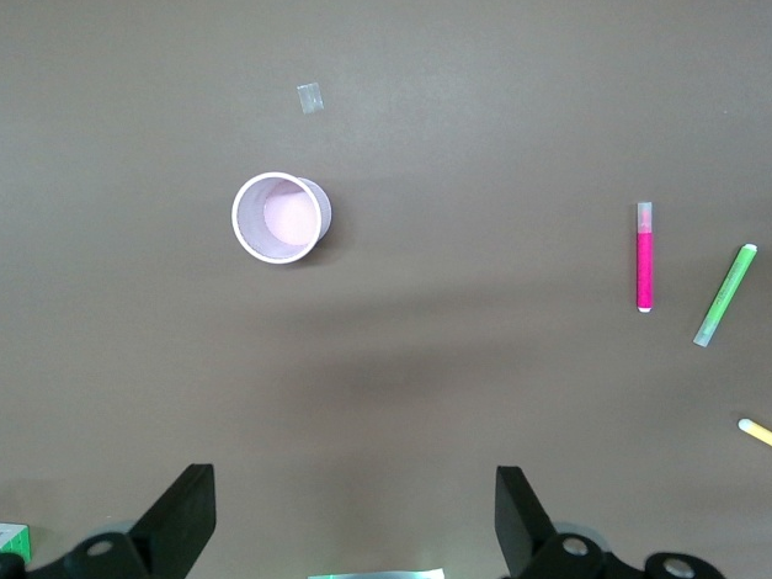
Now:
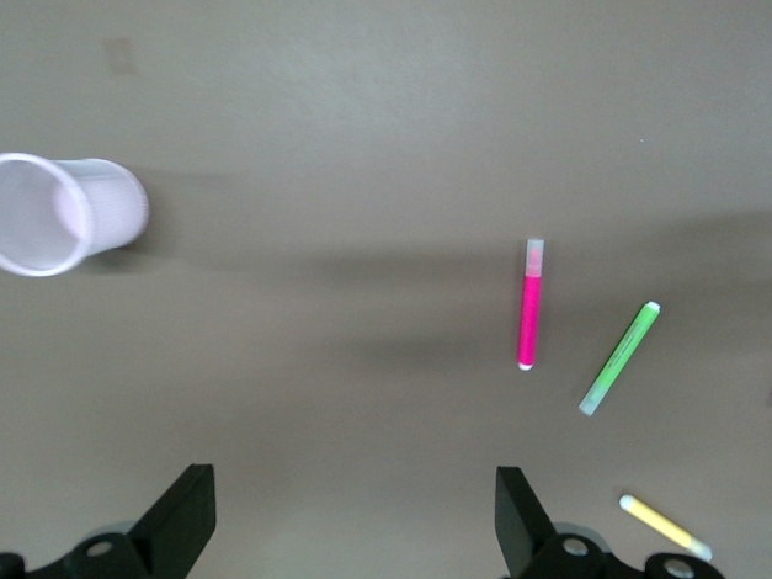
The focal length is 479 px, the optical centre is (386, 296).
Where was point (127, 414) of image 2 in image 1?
[316, 383]
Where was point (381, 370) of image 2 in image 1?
[523, 325]
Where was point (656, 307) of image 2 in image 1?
[754, 247]
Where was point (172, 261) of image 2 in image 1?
[352, 251]
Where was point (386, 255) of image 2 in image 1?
[522, 229]
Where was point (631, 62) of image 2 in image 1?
[710, 51]
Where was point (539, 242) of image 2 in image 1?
[648, 204]
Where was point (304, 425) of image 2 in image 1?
[462, 379]
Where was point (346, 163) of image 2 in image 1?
[487, 158]
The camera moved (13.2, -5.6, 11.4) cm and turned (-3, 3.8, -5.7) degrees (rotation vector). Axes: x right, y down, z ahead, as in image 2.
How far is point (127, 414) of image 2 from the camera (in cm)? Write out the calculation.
Match in image 1: (316, 383)
Lens distortion: small
Without the rotation = (316, 383) rotated by (3, -3.8, 5.7) degrees = (277, 349)
Shift in x = 277 − 127 = 150 px
Pixels from centre = 277 − 386 = -109 px
Depth = (focal length × move right − pixels from centre × move ahead) / shift = (479 × 13.2 − (-109) × 11.4) / 150 = (6322.8 − (-1242.6)) / 150 = 7565.4 / 150 = 50.4 cm
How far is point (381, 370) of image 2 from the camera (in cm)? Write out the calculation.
Match in image 1: (523, 325)
Lens distortion: small
Without the rotation = (523, 325) rotated by (3, -3.8, 5.7) degrees = (487, 311)
Shift in x = 487 − 381 = 106 px
Pixels from centre = 487 − 386 = 101 px
Depth = (focal length × move right − pixels from centre × move ahead) / shift = (479 × 13.2 − 101 × 11.4) / 106 = (6322.8 − 1151.4) / 106 = 5171.4 / 106 = 48.8 cm
